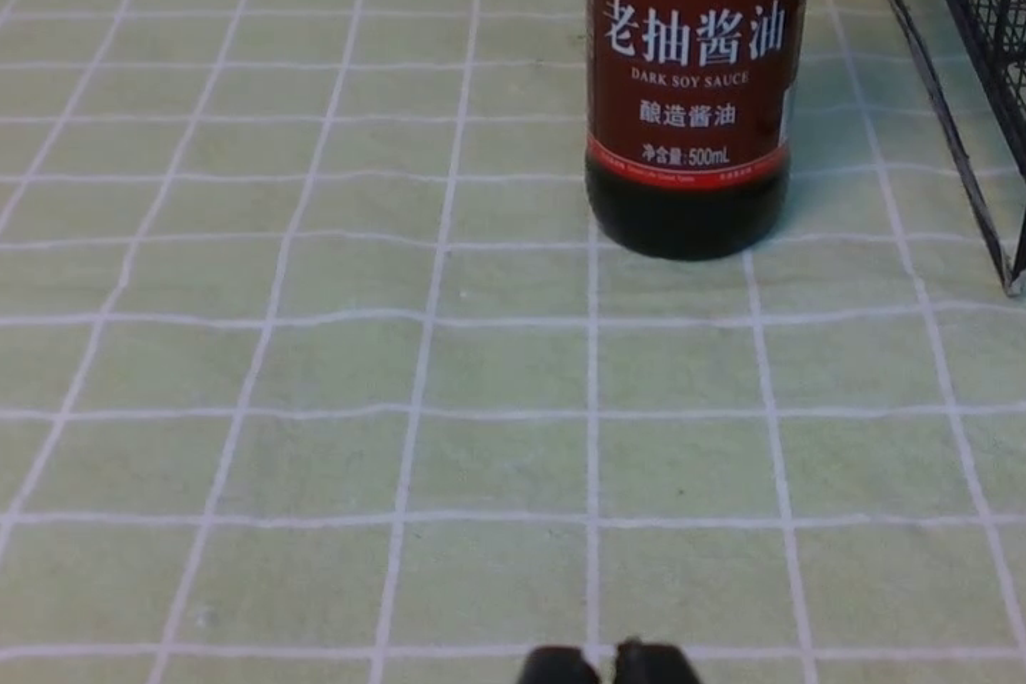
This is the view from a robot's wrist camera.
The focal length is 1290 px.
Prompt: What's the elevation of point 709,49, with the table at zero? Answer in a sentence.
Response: Relative to the table, the height of point 709,49 is 0.072m.

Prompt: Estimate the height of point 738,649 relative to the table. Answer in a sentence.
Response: Relative to the table, the height of point 738,649 is 0.000m.

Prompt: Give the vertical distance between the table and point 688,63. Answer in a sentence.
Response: Point 688,63 is 0.068m above the table.

